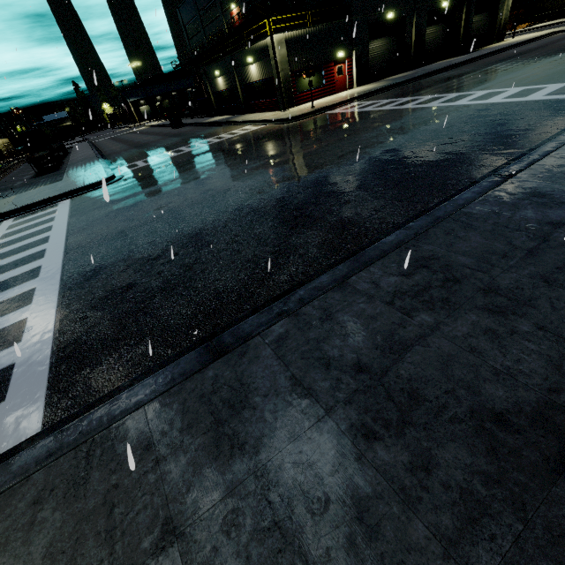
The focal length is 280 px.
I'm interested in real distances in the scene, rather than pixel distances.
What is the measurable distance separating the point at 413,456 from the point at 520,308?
1.96 metres

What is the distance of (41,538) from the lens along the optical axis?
2127 mm

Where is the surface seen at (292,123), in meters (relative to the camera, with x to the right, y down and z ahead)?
(0.67, -10.51, 18.64)

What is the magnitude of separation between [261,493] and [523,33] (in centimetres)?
6981

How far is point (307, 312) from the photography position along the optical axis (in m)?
3.48

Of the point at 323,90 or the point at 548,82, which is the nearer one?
the point at 548,82

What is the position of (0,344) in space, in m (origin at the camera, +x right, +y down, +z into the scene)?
(-4.83, 1.07, 4.84)

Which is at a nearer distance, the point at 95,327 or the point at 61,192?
the point at 95,327

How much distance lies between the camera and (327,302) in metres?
3.55

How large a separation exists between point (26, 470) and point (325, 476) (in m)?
2.71

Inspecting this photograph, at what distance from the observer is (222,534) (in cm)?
192

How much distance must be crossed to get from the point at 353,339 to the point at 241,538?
6.16 feet

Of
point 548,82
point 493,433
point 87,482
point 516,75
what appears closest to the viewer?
point 493,433

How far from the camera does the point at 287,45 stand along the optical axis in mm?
21969

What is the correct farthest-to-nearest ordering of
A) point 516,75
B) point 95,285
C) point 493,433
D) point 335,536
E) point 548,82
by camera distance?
point 516,75 > point 548,82 > point 95,285 > point 493,433 > point 335,536

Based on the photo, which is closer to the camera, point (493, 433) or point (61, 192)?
point (493, 433)

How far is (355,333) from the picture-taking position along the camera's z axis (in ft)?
10.1

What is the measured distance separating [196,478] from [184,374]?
1073 millimetres

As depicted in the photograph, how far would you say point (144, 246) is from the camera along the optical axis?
699 cm

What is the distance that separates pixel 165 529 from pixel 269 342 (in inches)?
68.9

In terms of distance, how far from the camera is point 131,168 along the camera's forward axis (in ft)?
58.3

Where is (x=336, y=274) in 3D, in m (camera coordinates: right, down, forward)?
(0.75, -0.10, 3.93)

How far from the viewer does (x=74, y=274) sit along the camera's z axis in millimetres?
6551
